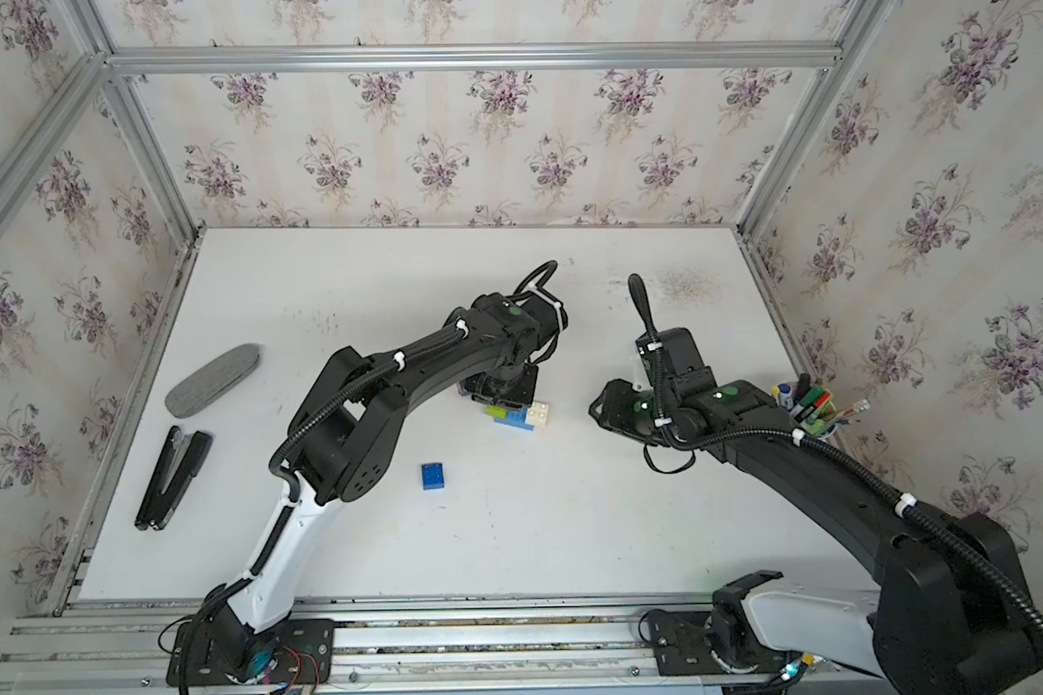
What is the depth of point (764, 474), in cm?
56.3
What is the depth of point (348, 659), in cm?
74.6
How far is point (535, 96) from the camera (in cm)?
105.6
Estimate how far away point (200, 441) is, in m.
0.90
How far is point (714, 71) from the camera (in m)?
1.02
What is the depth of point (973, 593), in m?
0.45
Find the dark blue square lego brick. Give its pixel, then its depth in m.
(432, 472), 0.877 m
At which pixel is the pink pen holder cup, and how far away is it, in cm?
(814, 410), 84.8 cm
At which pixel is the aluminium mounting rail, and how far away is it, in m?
(379, 634), 0.765 m
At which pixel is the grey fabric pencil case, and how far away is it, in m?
(204, 385), 0.946 m
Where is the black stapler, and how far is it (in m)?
(184, 456), 0.880 m
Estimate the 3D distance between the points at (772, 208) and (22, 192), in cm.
127.1
